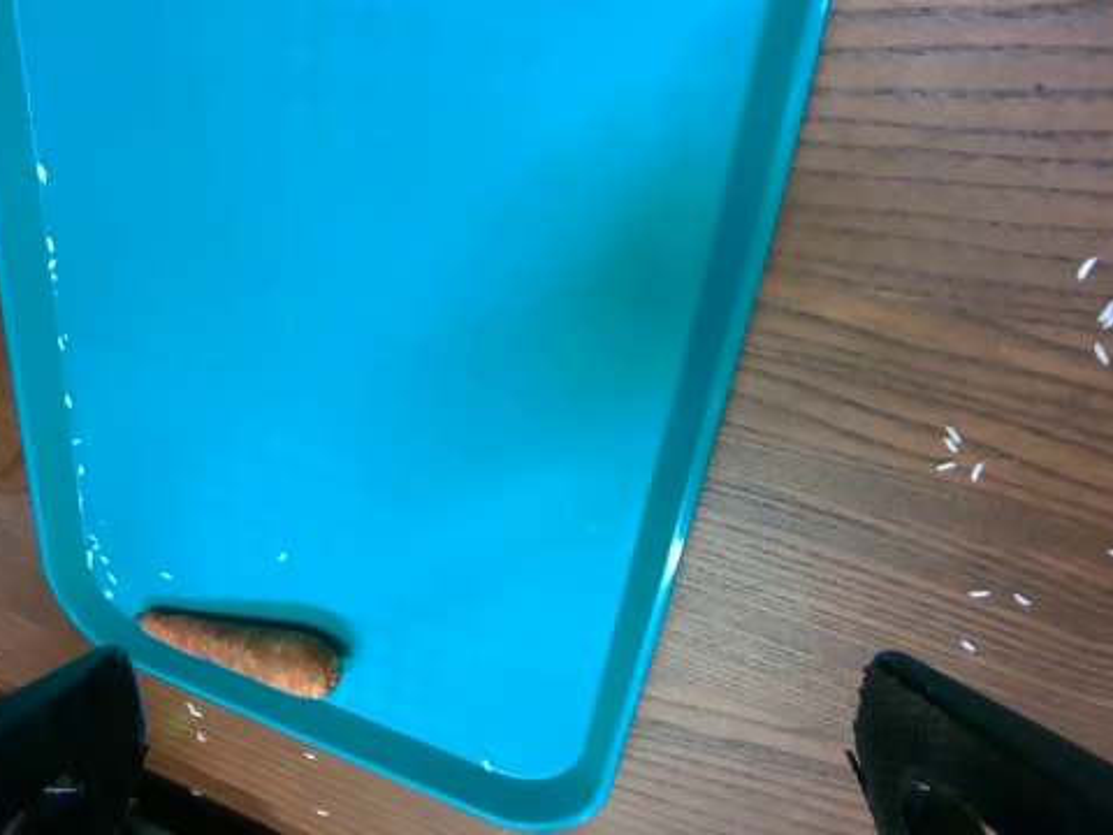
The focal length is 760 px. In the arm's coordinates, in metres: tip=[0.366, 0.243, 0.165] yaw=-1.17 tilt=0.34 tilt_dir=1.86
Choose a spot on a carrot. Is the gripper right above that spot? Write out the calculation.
Carrot: at (242, 652)
Spot straight below the gripper: (672, 333)
Gap right in the image ≈ -0.177 m
Gap up in the image ≈ -0.164 m
Image right, in the arm's axes = (cos(yaw), sin(yaw)) = (cos(-1.17), sin(-1.17)) = (0.390, -0.921)
Image up, in the arm's axes = (-sin(yaw), cos(yaw)) = (0.921, 0.390)
Move = gap right * image right + gap up * image up = -0.177 * (0.390, -0.921) + (-0.164) * (0.921, 0.390) = (-0.220, 0.099) m
New position = tip + move = (0.366, 0.243) + (-0.220, 0.099) = (0.146, 0.342) m
Length of the move = sqrt((-0.220)^2 + 0.099^2) = 0.241 m
Lined up (within 0.02 m)? 0.241 >= 0.02, so no
